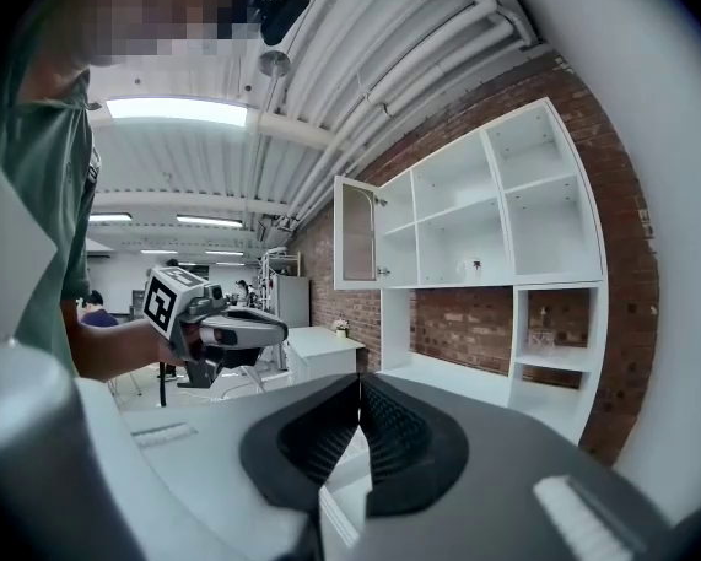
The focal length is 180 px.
Could you check if the surface at (197,280) is closer to the camera than 1.1 ft? True or false?
True

What depth does the camera see the surface at (287,161) at in feet? Leave out the unit.
7

depth of the surface at (339,297)
(Unit: feet) Leave out the unit.
7

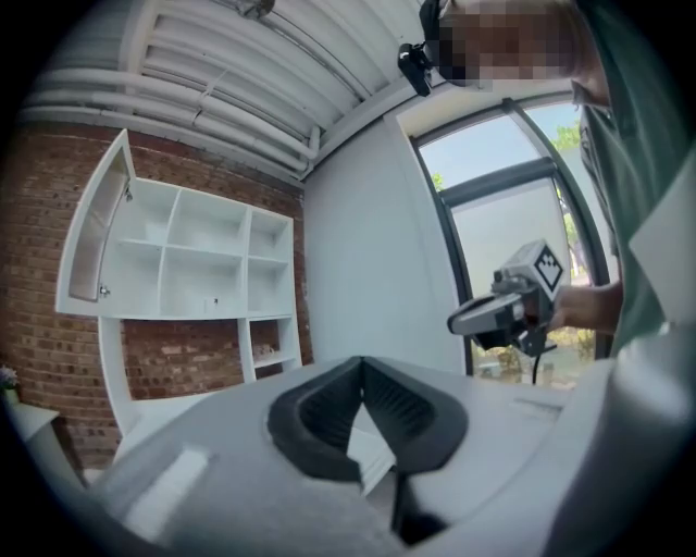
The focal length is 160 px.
Could you check if the surface at (299,145) is closer to the camera than 6.8 ft? True or false?
True

What depth does the camera see the surface at (419,212) at in feet? Leave out the unit.
3

depth of the surface at (345,208)
(Unit: feet) Leave out the unit.
4

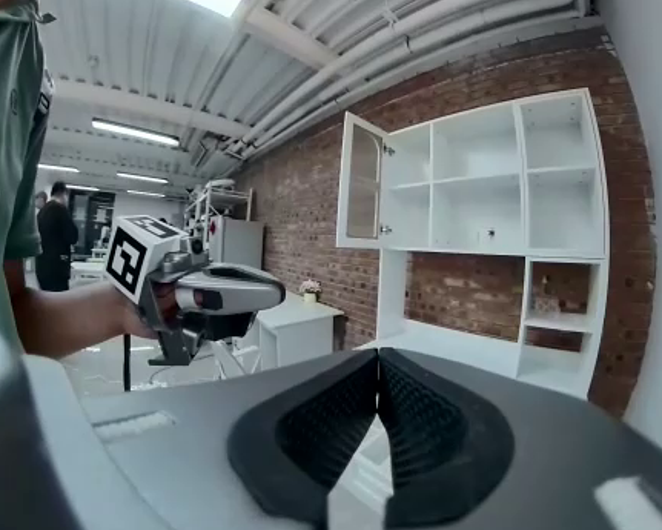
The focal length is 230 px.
Could you check if the surface at (479,284) is closer to the camera than 6 ft? True or false?
True

What depth does the camera see the surface at (487,63) at in feet? Leave out the unit.
3

depth of the surface at (349,175)
(Unit: feet) Leave out the unit.
3

